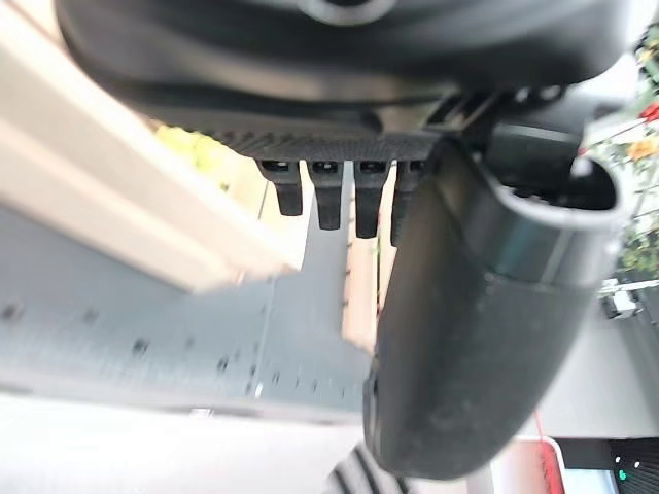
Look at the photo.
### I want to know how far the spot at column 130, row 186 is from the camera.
22.7 centimetres

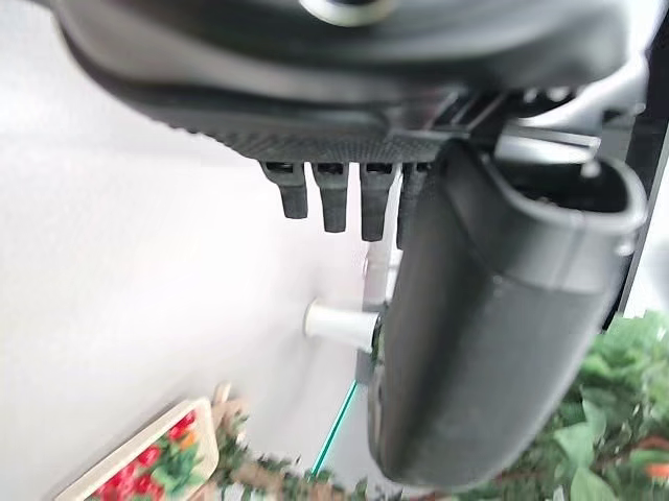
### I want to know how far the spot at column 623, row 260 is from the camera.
6.4 centimetres

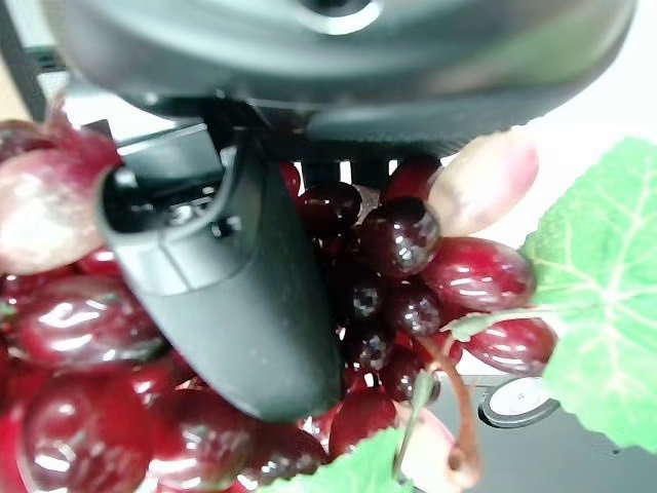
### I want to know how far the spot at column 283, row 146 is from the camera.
6.8 centimetres

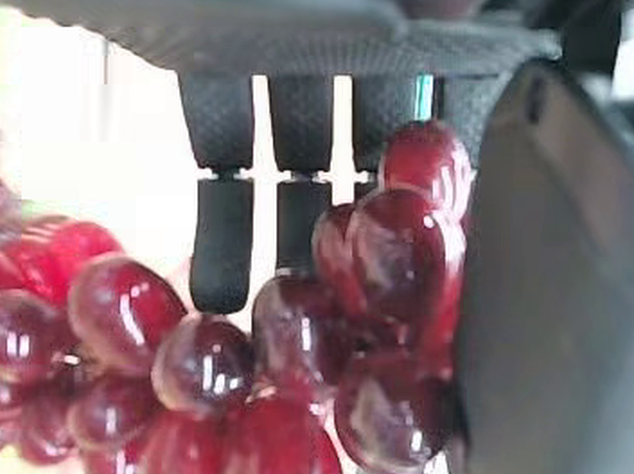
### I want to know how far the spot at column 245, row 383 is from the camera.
10.5 centimetres

